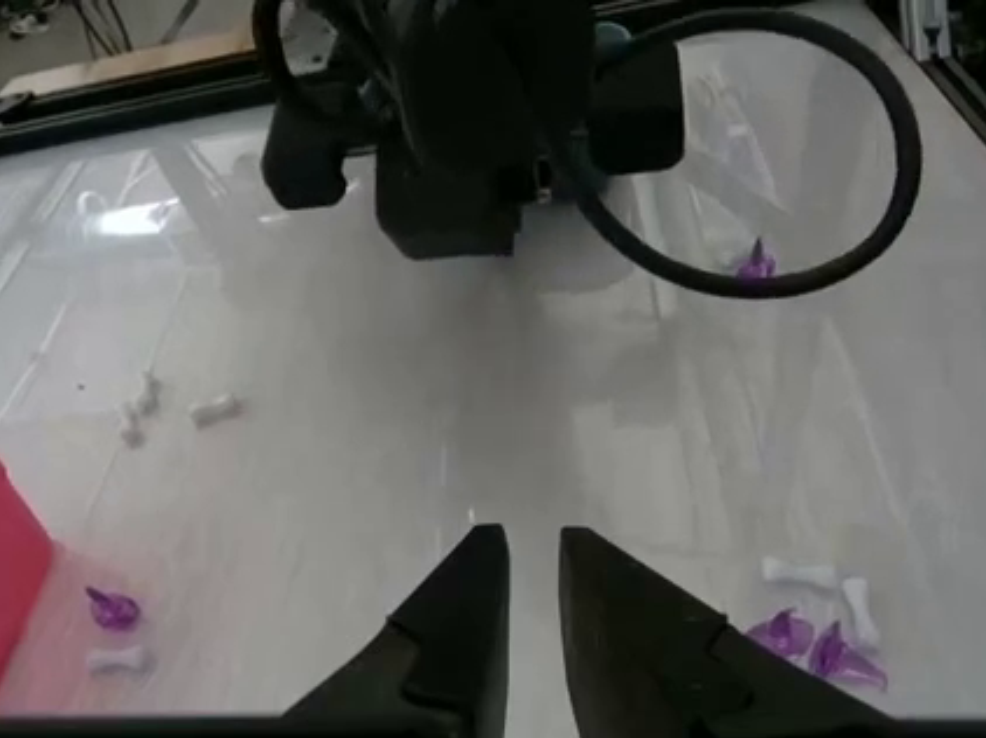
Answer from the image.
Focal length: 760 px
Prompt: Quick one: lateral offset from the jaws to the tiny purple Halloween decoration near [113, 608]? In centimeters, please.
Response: Left by 15.5 cm.

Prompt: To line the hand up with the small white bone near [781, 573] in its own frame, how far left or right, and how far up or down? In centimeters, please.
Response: Right by 10.3 cm, down by 8.6 cm.

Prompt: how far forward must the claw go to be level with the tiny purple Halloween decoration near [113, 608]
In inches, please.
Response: Around 6.6 in.

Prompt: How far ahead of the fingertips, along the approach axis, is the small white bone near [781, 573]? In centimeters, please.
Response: Around 14.0 cm.

